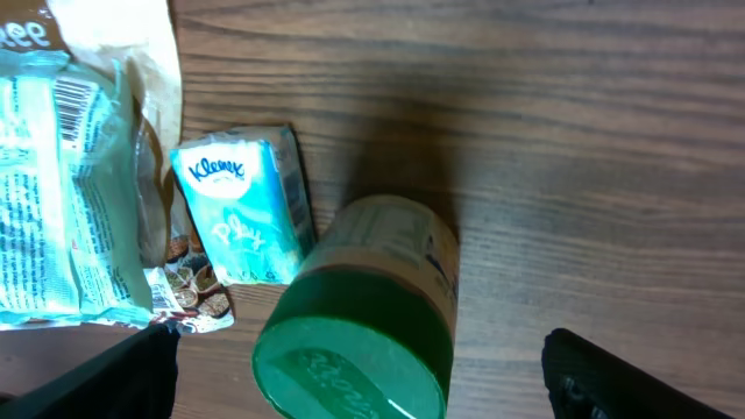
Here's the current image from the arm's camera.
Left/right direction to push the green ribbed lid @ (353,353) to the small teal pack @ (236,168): left.
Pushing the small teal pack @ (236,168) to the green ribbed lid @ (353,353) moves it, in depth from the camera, closer
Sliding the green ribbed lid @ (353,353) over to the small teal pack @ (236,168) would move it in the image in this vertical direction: up.
